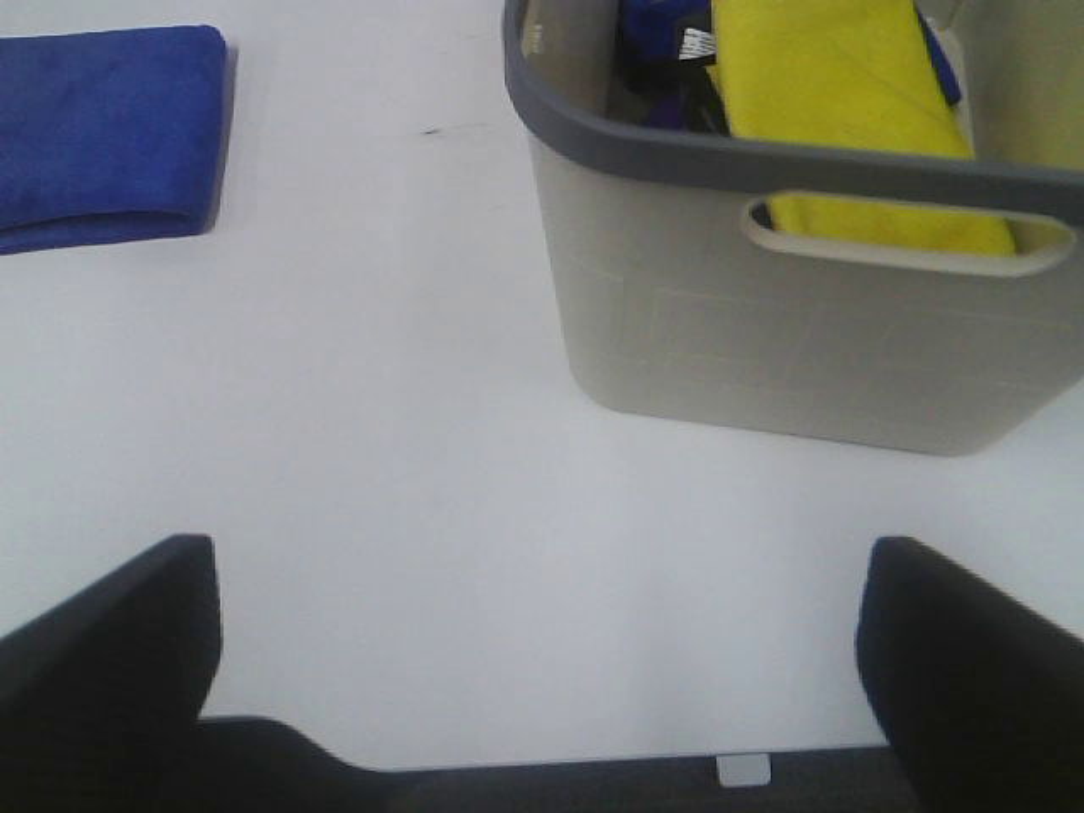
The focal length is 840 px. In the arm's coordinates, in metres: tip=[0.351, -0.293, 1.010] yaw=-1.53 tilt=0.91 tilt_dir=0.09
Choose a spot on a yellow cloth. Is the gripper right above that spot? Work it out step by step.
Yellow cloth: at (840, 92)
Where the gripper would land: (567, 789)
Offset right in the image ~ 0.149 m
Offset up in the image ~ 0.319 m
Image right, in the arm's axes = (cos(yaw), sin(yaw)) = (cos(-1.53), sin(-1.53)) = (0.041, -0.999)
Image up, in the arm's axes = (-sin(yaw), cos(yaw)) = (0.999, 0.041)
Move = offset right * image right + offset up * image up = 0.149 * (0.041, -0.999) + 0.319 * (0.999, 0.041) = (0.325, -0.136) m
New position = tip + move = (0.351, -0.293) + (0.325, -0.136) = (0.676, -0.429) m
Distance to move = sqrt(0.325**2 + (-0.136)**2) = 0.352 m
Lined up (within 0.02 m)? 0.352 >= 0.02, so no
